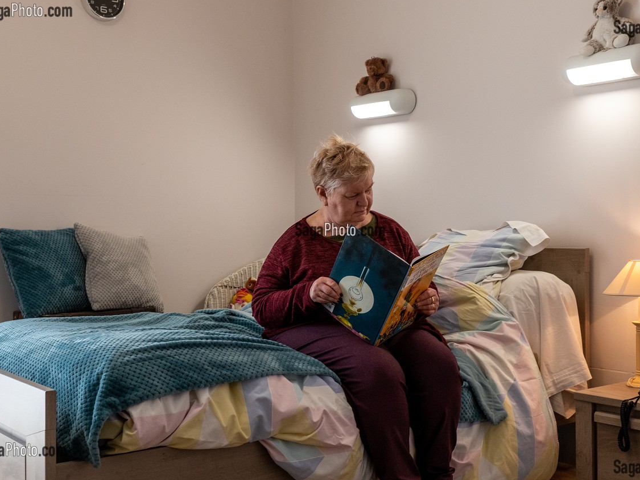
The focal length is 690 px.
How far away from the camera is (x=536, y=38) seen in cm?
277

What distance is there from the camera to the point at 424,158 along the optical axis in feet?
10.8

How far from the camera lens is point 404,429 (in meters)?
1.78

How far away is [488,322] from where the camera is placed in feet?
7.65

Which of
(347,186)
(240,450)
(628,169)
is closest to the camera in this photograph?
(240,450)

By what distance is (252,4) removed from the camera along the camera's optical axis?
3972 mm

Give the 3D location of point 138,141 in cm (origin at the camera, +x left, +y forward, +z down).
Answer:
(91, 351, -50)

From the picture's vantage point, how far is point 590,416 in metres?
2.09

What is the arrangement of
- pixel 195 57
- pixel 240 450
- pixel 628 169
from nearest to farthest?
pixel 240 450, pixel 628 169, pixel 195 57

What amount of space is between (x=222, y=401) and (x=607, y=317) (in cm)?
155

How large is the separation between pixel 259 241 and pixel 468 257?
5.43 feet

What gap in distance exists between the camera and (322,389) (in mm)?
1776

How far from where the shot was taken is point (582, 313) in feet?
8.33

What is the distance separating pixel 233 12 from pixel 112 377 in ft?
9.36

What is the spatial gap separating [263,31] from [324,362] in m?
2.65

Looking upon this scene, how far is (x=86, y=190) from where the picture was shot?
3323 mm

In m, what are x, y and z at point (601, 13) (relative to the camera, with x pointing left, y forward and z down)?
(-1.01, 2.46, -0.82)

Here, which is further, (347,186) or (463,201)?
(463,201)

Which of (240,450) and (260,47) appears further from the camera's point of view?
(260,47)

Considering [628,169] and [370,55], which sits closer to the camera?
[628,169]

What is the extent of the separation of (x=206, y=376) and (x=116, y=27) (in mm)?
2386

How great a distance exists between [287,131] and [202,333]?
7.91ft

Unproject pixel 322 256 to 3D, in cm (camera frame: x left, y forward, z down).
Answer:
(-1, 208, 5)
